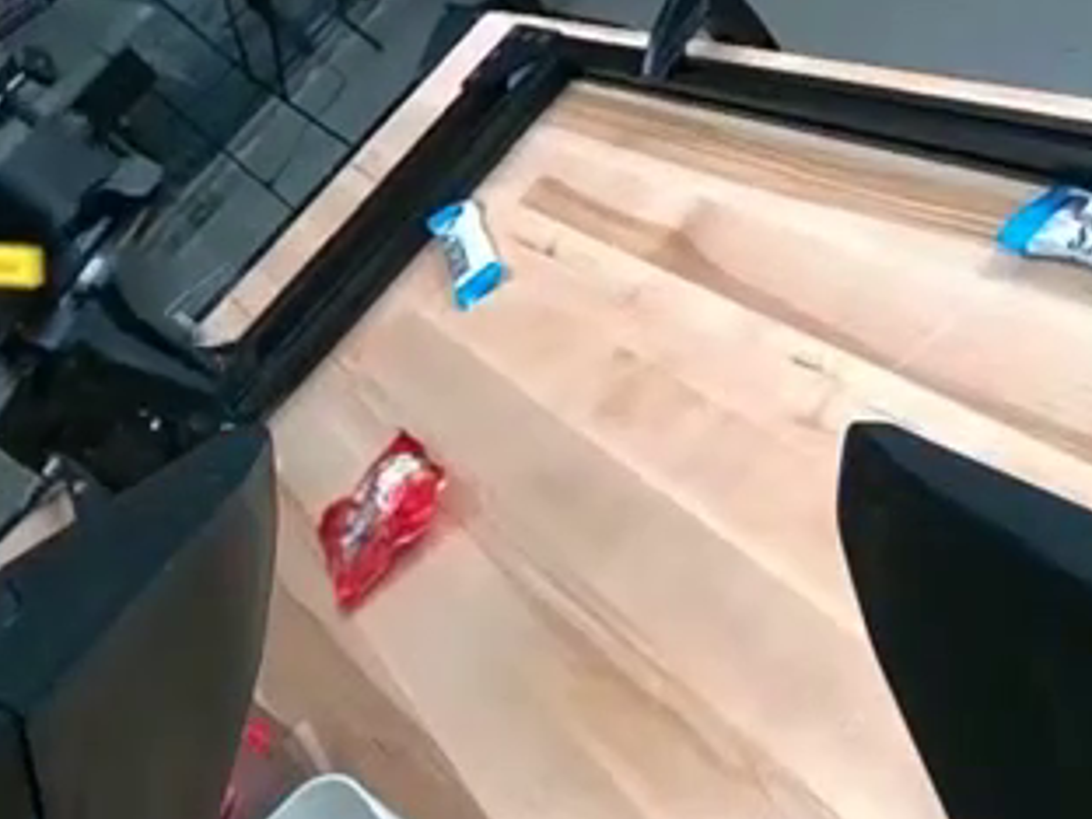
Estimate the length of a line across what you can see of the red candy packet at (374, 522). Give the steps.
Physical size ≈ 7.5 cm
Opposite edges: (329, 571), (432, 462)
Size in pixels = √((432 − 329)² + (571 − 462)²) = 150 px
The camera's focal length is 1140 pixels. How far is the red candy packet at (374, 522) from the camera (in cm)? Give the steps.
Depth = focal length × physical size / size in pixels = 1140 × 7.5 / 150 = 57.0 cm
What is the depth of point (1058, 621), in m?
0.073
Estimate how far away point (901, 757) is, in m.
0.334
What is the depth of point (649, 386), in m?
0.507
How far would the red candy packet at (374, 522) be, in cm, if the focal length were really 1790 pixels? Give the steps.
Depth = focal length × physical size / size in pixels = 1790 × 7.5 / 150 = 89.5 cm
